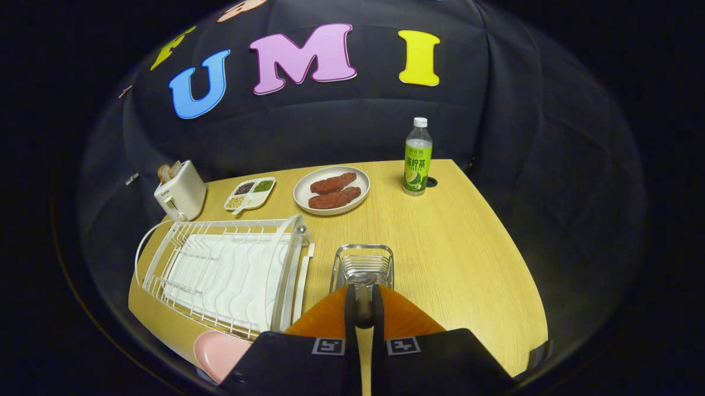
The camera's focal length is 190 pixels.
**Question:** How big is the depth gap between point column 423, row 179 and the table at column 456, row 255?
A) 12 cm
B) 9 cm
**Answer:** A

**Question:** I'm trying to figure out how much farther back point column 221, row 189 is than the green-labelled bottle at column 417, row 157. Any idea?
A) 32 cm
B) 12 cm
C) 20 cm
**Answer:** C

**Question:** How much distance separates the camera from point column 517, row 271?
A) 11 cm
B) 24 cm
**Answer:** B

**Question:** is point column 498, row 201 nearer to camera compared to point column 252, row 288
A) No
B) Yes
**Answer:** A

